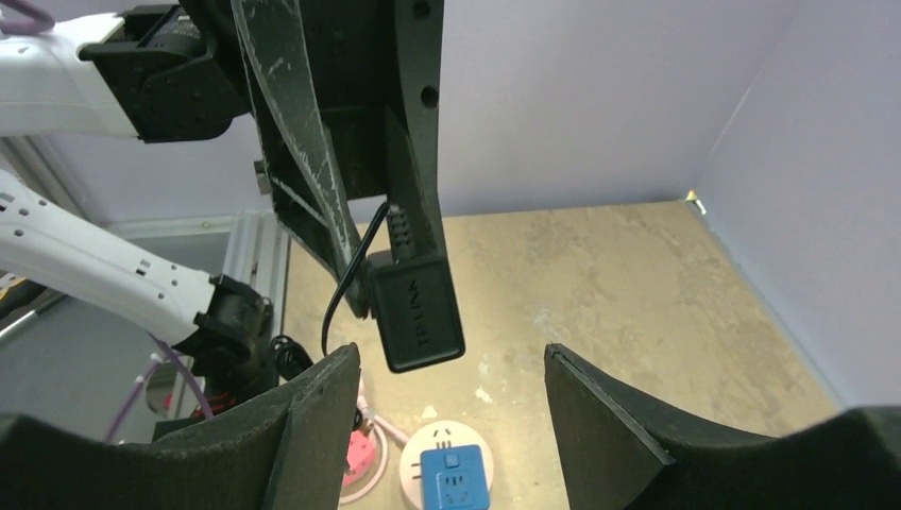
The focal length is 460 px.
To align with the gripper, the pink plug located at 361,451 must be shifted in the image frame to the right.
camera-frame move from the blue cube socket located at 455,483 to the pink plug located at 361,451: 101 millimeters left, 2 millimeters up and 69 millimeters forward
